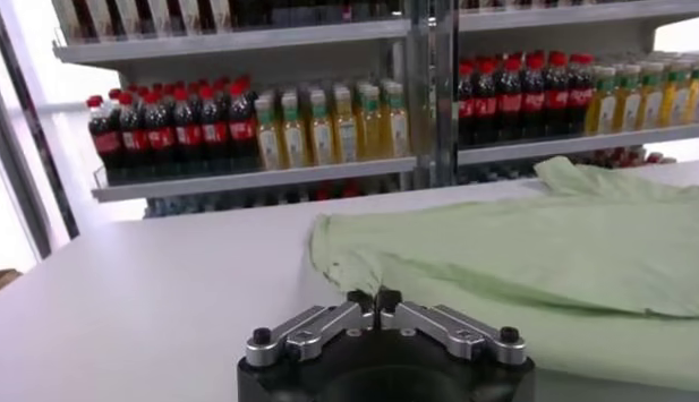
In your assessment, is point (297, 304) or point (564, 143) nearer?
point (297, 304)

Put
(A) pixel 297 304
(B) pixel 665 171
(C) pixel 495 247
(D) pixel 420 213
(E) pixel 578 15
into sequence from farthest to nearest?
(E) pixel 578 15
(B) pixel 665 171
(D) pixel 420 213
(C) pixel 495 247
(A) pixel 297 304

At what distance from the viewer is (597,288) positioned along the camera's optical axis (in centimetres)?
33.1

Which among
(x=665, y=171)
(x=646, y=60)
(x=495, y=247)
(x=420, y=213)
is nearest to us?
(x=495, y=247)

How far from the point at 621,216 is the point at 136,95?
1.114m

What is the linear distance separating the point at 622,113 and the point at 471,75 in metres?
0.471

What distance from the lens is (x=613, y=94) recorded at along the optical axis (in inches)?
42.13

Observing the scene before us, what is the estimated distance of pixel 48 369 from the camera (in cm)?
29.0

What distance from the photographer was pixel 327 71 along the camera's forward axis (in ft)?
4.268

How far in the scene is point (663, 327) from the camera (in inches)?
10.85

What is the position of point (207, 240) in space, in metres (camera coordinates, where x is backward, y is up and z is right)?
(-0.484, -0.051, -0.183)

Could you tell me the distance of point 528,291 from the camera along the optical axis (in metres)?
0.322

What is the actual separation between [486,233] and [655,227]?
19.4 cm

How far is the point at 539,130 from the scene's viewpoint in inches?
42.96

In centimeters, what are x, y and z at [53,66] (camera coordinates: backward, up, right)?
(-146.3, 52.9, -116.1)

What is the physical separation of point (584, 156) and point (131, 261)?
1.425m

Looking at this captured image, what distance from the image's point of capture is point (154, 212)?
4.055 ft

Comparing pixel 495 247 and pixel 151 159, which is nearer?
pixel 495 247

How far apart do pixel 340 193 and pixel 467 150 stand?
0.400 meters

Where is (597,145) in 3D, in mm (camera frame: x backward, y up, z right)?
(-1091, 163, 730)

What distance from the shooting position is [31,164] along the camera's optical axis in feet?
5.279

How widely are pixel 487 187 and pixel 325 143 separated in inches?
21.52
